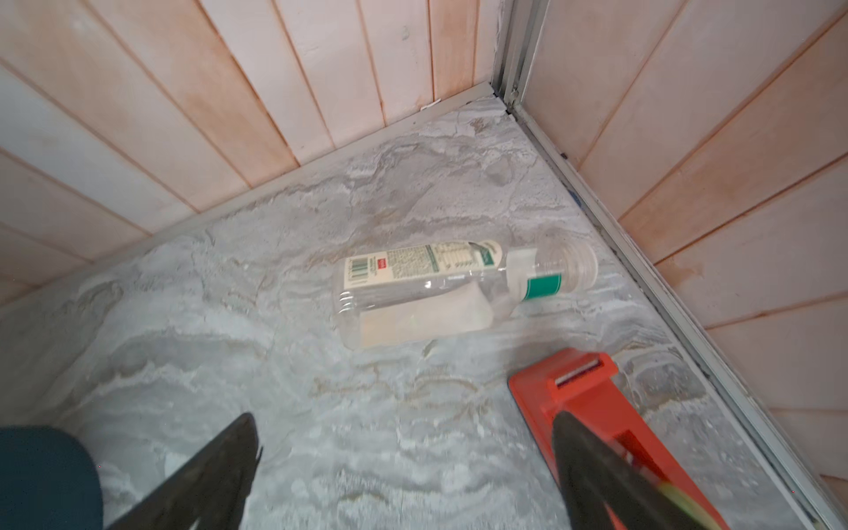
Q: How far away from the viewer does the red tape dispenser sit?
A: 7.0 in
Q: The gripper must shift which way to line up with the red tape dispenser, left or right?
A: right
